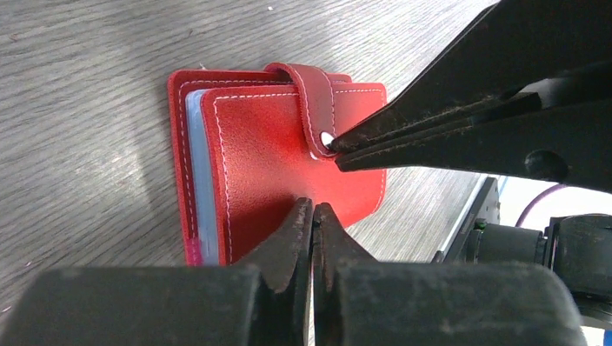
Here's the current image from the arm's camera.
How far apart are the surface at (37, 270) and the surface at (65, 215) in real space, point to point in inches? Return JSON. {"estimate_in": 0.6}
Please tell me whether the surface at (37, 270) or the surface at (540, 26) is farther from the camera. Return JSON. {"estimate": "surface at (37, 270)"}
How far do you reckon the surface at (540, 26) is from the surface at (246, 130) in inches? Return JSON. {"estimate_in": 3.4}
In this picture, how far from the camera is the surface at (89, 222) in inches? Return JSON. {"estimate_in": 4.3}
